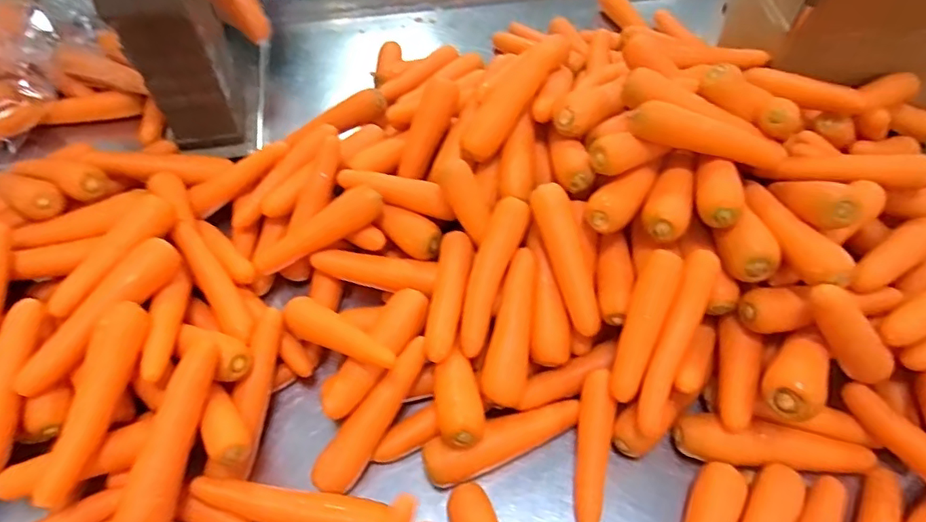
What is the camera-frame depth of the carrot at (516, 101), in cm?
63.3
